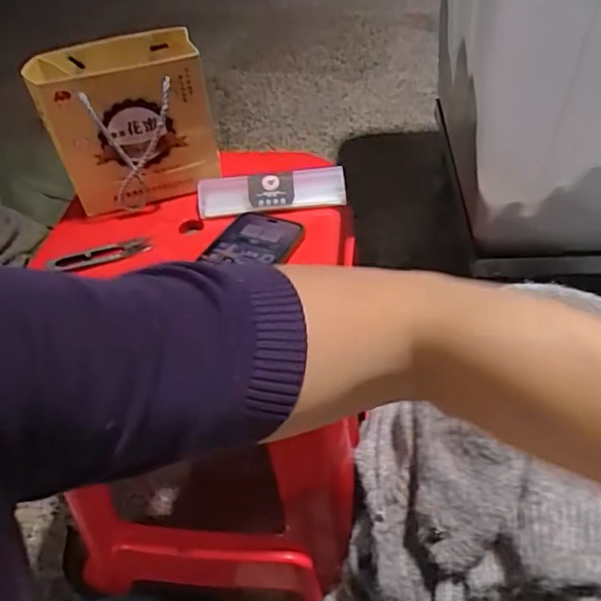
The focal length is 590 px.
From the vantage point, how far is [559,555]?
462 mm

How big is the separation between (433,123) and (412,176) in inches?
6.55

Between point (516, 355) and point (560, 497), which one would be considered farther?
point (560, 497)

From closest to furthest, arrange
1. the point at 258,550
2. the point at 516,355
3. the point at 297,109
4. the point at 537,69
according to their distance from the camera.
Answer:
the point at 516,355, the point at 258,550, the point at 537,69, the point at 297,109

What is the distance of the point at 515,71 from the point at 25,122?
1360 millimetres

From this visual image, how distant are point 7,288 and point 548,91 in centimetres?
87.1

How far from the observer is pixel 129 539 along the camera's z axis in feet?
2.294

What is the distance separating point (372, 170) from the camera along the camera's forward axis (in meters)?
1.602

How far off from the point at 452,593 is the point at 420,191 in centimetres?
119.1

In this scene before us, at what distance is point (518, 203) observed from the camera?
923 mm

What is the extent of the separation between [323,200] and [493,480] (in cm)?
30.8

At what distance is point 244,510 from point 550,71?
0.809 m

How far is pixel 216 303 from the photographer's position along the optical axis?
0.756ft

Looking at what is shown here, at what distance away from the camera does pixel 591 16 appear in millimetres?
704

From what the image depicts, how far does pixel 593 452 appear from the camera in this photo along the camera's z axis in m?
0.228

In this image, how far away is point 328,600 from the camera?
723 mm

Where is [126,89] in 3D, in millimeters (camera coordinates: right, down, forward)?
(-162, -197, 550)

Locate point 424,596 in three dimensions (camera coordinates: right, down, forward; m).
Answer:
(0.116, 0.279, 0.559)

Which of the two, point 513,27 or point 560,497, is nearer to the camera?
point 560,497

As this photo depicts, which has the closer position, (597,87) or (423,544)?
(423,544)

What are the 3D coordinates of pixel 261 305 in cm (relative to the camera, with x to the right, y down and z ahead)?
(-1.5, 0.2, 23.6)

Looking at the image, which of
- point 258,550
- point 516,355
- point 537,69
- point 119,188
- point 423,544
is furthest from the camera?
point 537,69

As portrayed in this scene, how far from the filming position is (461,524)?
0.516 metres
